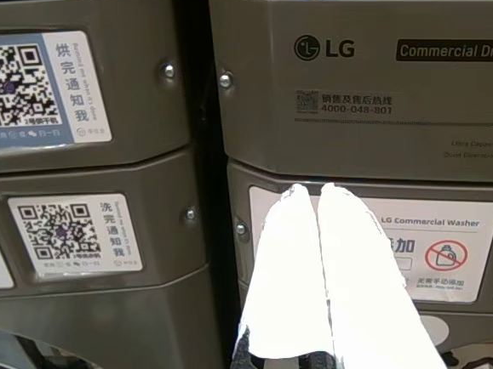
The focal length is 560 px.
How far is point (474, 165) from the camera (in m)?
0.406
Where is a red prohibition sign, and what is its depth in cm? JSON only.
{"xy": [447, 261], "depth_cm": 46.6}
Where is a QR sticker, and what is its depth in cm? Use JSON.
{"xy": [4, 71], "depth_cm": 39.8}
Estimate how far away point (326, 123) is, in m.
0.396
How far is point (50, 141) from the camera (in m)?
0.435
